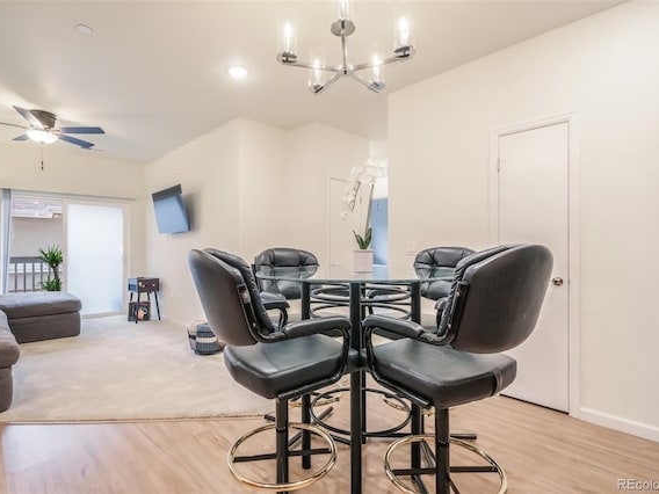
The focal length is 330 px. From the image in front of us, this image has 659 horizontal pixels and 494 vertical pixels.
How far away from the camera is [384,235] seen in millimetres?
5306

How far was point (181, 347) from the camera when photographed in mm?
3954

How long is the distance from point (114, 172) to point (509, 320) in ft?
22.1

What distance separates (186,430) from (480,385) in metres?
1.87

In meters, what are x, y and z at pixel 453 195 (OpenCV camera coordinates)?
(1.09, -0.46, 2.96)

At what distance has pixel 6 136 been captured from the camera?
14.8 feet

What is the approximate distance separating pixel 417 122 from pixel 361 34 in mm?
1019

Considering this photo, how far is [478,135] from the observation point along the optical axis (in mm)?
2821

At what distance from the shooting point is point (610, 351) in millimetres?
2226

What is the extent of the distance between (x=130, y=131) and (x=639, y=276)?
216 inches

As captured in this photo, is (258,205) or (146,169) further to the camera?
(146,169)

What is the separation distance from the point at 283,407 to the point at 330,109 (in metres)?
3.35

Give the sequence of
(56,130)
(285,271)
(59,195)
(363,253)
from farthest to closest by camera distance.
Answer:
(59,195), (56,130), (285,271), (363,253)

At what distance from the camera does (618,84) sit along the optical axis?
221 centimetres

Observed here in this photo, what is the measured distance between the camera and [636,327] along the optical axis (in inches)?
84.4

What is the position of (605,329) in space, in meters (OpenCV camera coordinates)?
(1.83, 0.55, 2.25)

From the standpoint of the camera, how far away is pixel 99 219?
590 cm

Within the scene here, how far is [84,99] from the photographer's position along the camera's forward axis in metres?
3.43

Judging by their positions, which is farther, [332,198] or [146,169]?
[146,169]

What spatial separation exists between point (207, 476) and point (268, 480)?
34cm

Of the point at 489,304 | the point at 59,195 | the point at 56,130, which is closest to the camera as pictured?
the point at 489,304

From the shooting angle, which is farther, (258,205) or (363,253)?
(258,205)

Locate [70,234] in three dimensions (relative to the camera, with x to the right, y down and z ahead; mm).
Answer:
(-4414, -206, 5516)
